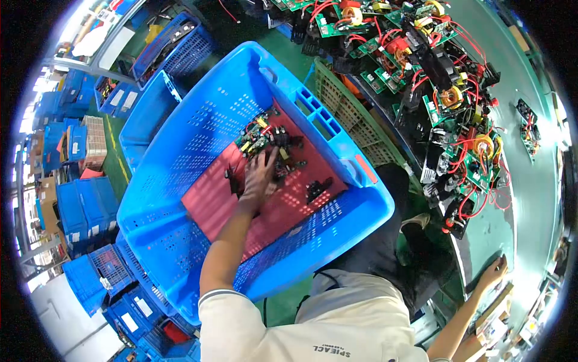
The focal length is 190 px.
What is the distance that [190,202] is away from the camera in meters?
0.607

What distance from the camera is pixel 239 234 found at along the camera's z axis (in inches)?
15.56

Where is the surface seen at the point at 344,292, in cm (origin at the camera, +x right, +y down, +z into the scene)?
(11.5, 23.0, 37.5)

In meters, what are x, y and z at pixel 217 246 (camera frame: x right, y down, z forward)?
(-0.154, 0.107, 0.340)

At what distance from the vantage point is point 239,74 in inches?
11.81

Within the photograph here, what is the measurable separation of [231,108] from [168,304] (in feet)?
1.805

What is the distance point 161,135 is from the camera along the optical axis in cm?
29.8

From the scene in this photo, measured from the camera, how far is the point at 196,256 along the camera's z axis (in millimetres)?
533

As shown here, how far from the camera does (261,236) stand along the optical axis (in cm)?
59.6

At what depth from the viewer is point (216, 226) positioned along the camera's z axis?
63.6cm

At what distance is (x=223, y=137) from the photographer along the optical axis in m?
0.494

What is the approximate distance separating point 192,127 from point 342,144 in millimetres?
319

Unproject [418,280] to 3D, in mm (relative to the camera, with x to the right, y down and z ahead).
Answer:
(392, 276, 440)

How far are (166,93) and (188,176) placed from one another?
584 mm

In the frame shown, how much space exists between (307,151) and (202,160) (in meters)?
0.320

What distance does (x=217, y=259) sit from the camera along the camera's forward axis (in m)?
0.325
